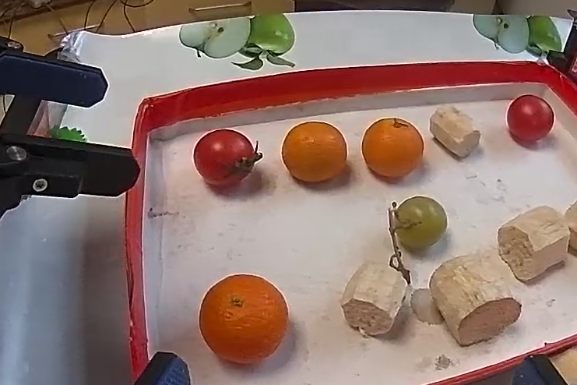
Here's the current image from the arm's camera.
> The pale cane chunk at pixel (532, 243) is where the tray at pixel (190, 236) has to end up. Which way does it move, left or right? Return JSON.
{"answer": "right"}
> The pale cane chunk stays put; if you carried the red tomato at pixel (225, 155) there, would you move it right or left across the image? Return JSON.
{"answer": "right"}
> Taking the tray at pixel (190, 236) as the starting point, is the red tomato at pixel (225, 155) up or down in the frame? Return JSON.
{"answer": "up"}
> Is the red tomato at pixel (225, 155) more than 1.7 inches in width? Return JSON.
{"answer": false}
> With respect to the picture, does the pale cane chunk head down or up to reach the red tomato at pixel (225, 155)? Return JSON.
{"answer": "up"}
